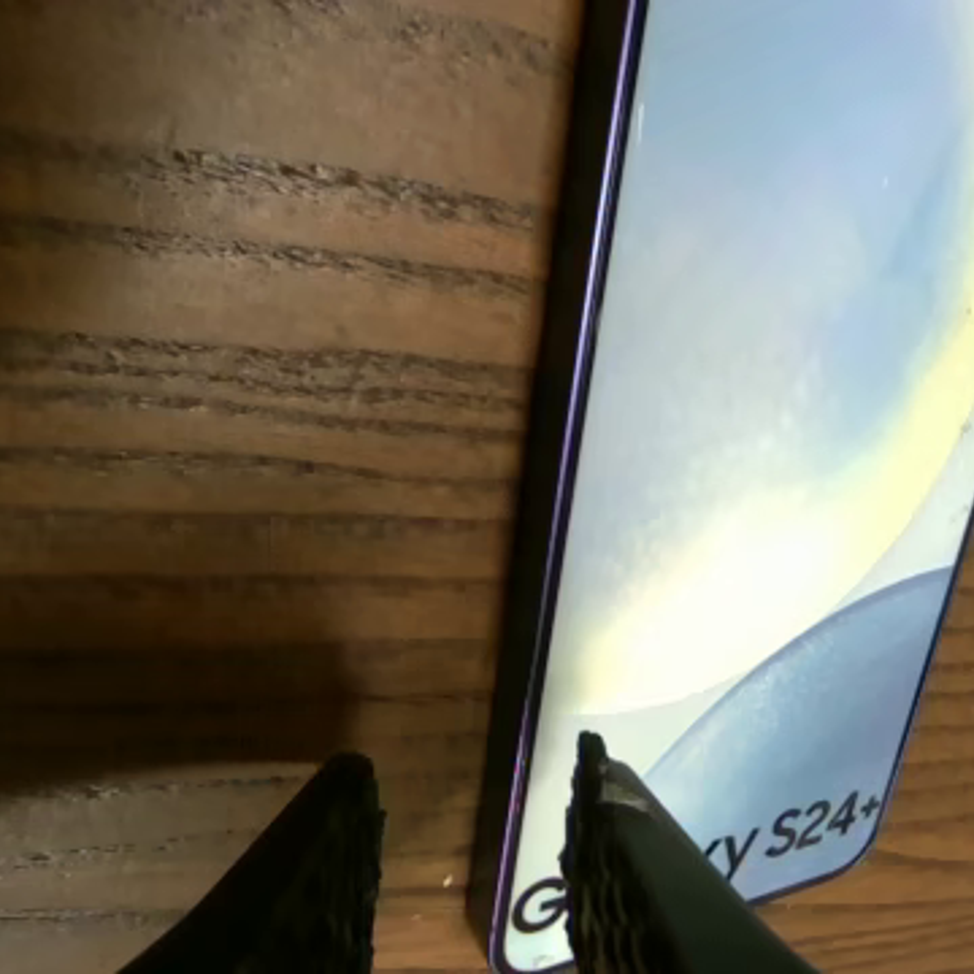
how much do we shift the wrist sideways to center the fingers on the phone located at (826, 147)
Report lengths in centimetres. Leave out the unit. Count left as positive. -4
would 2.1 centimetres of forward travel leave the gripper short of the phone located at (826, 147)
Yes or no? Yes.
